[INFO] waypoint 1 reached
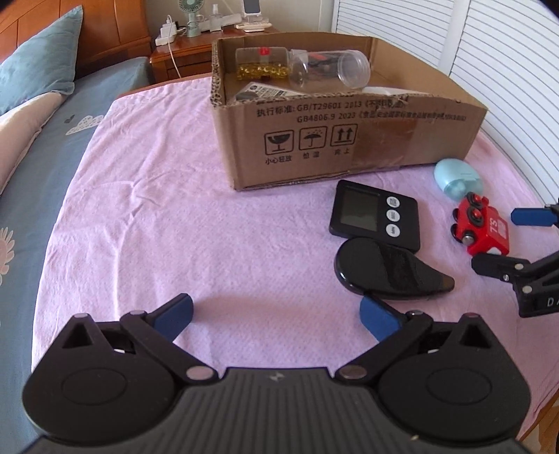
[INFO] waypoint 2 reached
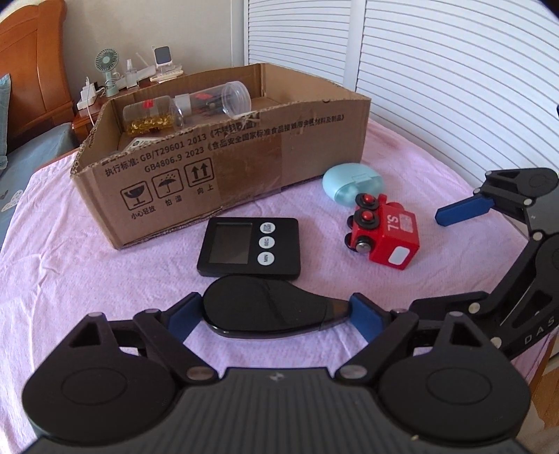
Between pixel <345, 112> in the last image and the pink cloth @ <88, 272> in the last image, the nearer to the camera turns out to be the pink cloth @ <88, 272> in the last image.
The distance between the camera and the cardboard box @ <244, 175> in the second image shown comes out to 19.9 centimetres.
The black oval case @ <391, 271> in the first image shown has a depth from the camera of 15.4 centimetres.
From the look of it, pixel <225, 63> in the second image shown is 110.3 centimetres from the camera.
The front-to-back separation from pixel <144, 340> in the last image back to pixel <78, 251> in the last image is 10.7 centimetres.
